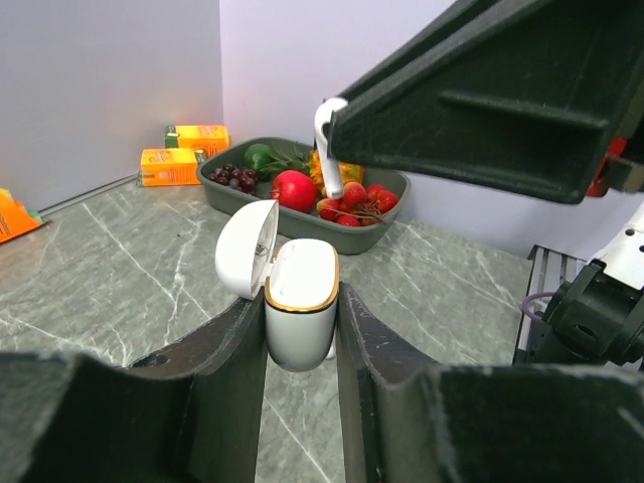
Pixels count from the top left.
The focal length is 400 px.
what is distance between the white charging case seen at (301,301) and the spot at (286,314)
Use a full sentence. The Euclidean distance from the white charging case seen at (301,301) to the spot at (286,314) measures 0.006 meters.
From the camera's point of view, which is nearer: the white charging case seen at (301,301) or the spot at (144,330)? Use a full sentence. Comparing the white charging case seen at (301,301) and the spot at (144,330), the smaller distance from the camera belongs to the white charging case seen at (301,301).
The spot at (72,140) vs the earbud seen at (330,175): is the first one farther from the camera? Reply YES or NO. YES
